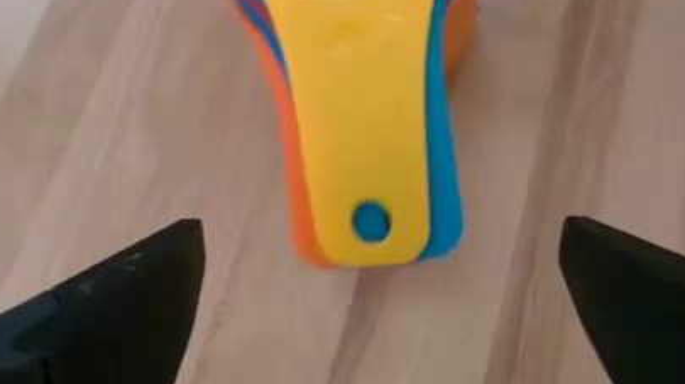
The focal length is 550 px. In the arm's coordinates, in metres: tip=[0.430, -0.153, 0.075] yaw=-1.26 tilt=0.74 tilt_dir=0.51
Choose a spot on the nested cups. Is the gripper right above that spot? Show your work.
Nested cups: at (359, 46)
Where the gripper would land: (392, 273)
Offset right in the picture ≈ -0.004 m
Offset up in the picture ≈ 0.056 m
Picture right, in the arm's axes = (cos(yaw), sin(yaw)) = (cos(-1.26), sin(-1.26)) = (0.306, -0.952)
Picture up, in the arm's axes = (-sin(yaw), cos(yaw)) = (0.952, 0.306)
Move = offset right * picture right + offset up * picture up = -0.004 * (0.306, -0.952) + 0.056 * (0.952, 0.306) = (0.052, 0.021) m
Target = tip + move = (0.430, -0.153) + (0.052, 0.021) = (0.482, -0.132) m
Distance to move = sqrt(0.052^2 + 0.021^2) = 0.056 m
Lined up (within 0.02 m)? 0.056 >= 0.02, so no
